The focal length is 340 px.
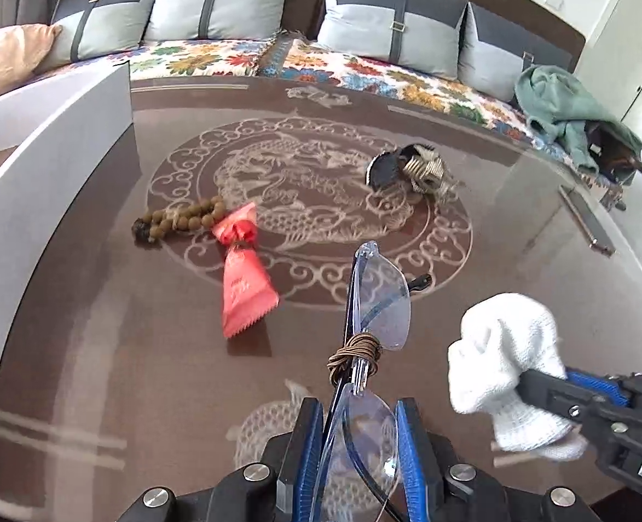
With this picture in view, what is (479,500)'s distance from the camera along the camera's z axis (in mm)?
56

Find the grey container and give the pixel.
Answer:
[35,184]

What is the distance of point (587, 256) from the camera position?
16.01 inches

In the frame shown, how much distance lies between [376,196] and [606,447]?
326 millimetres

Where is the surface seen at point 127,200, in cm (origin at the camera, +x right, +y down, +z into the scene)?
(-20.1, -7.1, 30.8)

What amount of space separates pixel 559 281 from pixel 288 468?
16.08 inches

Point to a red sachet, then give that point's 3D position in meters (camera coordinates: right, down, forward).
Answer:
(242, 277), at (-0.054, 0.010, 0.226)

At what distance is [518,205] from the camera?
44.1 cm

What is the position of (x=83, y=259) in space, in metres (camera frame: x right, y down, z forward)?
(-0.215, -0.012, 0.251)

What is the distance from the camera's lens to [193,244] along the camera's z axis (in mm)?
280

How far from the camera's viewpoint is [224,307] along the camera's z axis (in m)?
0.221

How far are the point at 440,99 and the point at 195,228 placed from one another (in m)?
0.935

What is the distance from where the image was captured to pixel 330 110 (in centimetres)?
51.4

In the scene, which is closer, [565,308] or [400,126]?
[565,308]

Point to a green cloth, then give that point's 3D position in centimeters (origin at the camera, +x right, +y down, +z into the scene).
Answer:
(566, 107), at (90.8, -65.6, 95.7)

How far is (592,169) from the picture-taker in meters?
0.944

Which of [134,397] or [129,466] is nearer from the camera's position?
[129,466]

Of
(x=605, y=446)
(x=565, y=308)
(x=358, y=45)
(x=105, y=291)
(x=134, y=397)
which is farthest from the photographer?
(x=358, y=45)

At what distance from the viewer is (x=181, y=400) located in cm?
19.2

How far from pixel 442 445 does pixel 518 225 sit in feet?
1.334
